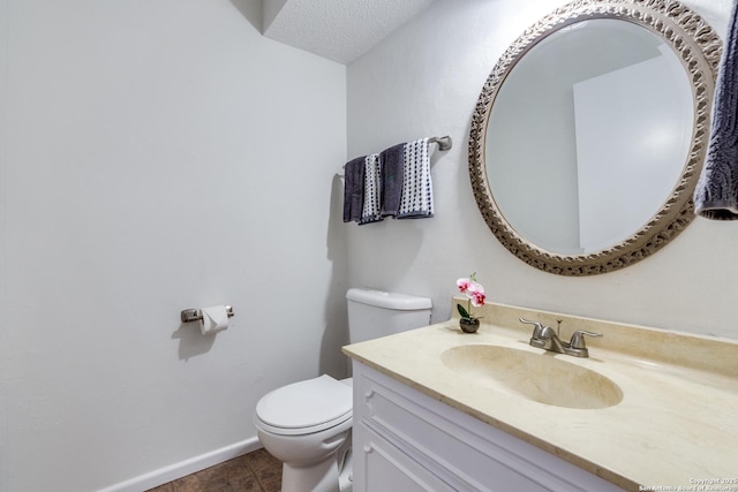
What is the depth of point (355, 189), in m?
1.695
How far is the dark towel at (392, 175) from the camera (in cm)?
146.8
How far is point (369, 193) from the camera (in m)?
1.582
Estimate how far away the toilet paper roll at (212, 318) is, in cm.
143.5
